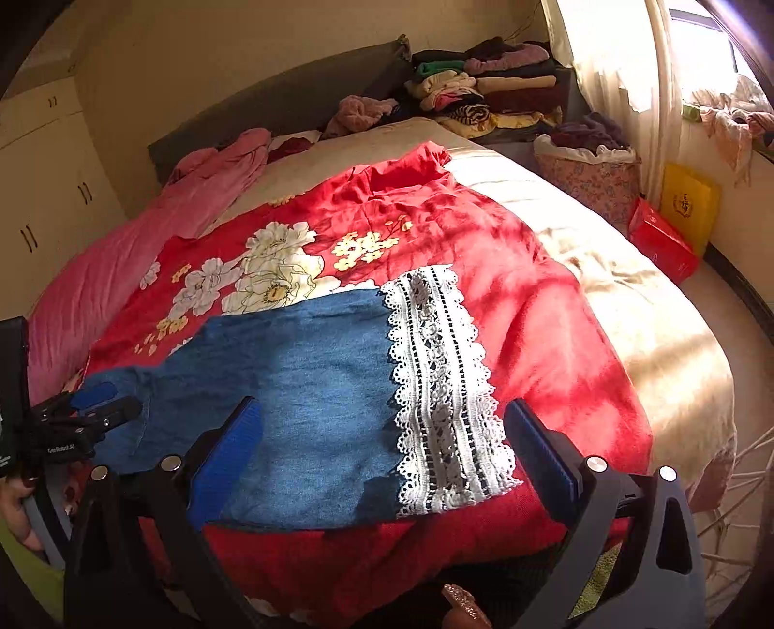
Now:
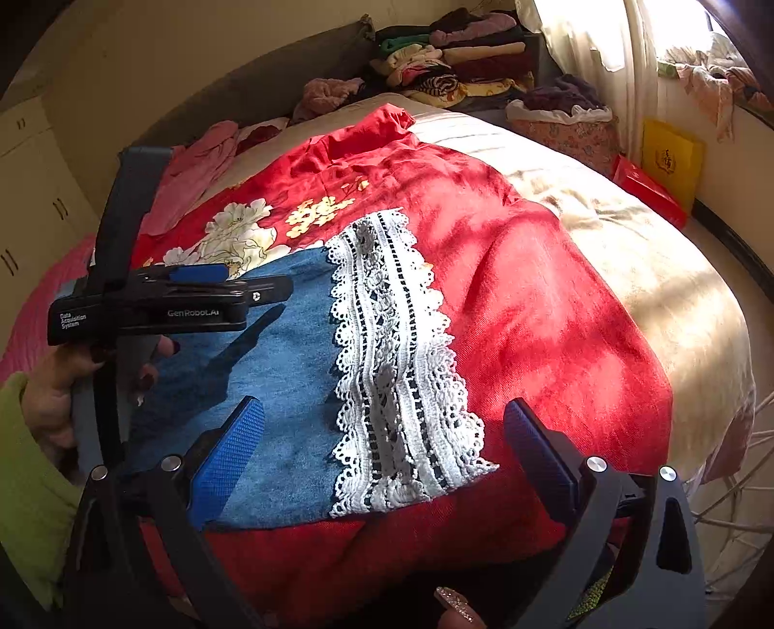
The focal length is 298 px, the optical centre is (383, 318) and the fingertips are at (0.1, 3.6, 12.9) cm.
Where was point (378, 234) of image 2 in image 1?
[432, 289]
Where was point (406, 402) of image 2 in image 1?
[461, 435]
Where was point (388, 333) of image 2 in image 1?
[442, 378]
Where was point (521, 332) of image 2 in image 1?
[542, 384]
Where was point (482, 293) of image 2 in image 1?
[515, 352]
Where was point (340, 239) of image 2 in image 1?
[395, 286]
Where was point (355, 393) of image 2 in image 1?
[414, 424]
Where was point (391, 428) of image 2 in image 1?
[444, 453]
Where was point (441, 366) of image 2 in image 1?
[488, 410]
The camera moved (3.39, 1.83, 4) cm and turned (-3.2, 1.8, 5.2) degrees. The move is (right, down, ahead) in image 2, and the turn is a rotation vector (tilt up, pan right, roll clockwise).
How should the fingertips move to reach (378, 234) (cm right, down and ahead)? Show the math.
In image 1: (432, 289)
Lens distortion: small
Without the rotation = (432, 289) rotated by (3.2, -1.8, -5.2) degrees = (419, 268)
Parallax in x = 419 - 378 = 41 px
Pixels from centre = 419 - 383 = 36 px
Depth = (focal length * move right - pixels from centre * move ahead) / parallax = (298 * 3.39 - 36 * 4) / 41 = (1010.22 - 144) / 41 = 866.22 / 41 = 21.1 cm
Right of the camera: about -0.4 cm
Down from the camera: about -6.1 cm
From the fingertips = (right, down, depth) - fingertips = (-0.4, -6.1, 21.1) - (0.1, 3.6, 12.9) = (-0.5, -9.7, 8.2) cm
Between the fingers? no
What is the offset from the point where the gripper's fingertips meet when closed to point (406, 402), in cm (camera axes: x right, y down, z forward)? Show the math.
In image 1: (461, 435)
Lens distortion: too large to triangulate
Depth: about 11.3 cm
Right of the camera = (x - centre x) * depth / focal length = (406 - 383) * 11.3 / 298 = 0.9 cm
Down from the camera = (y - centre y) * depth / focal length = (402 - 318) * 11.3 / 298 = 3.2 cm
From the fingertips = (right, down, depth) - fingertips = (0.9, 3.2, 11.3) - (0.1, 3.6, 12.9) = (0.8, -0.4, -1.6) cm
Between the fingers? yes
